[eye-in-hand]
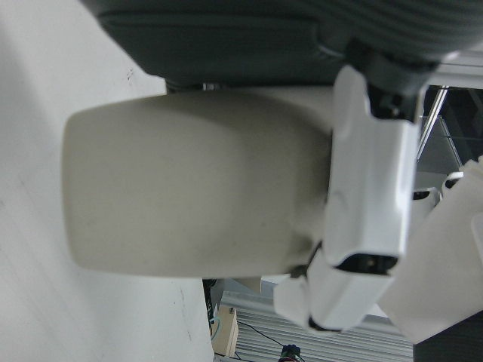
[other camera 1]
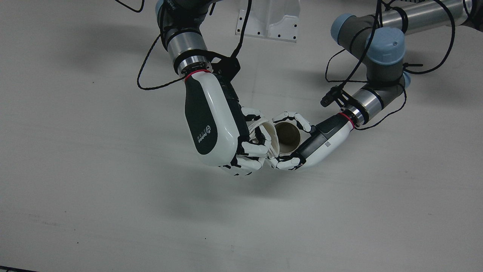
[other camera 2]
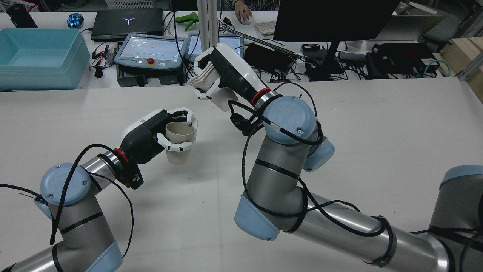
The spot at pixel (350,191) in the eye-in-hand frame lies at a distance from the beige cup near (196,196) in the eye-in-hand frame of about 4.2 centimetres.
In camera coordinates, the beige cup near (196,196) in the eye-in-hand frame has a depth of 9.7 centimetres.
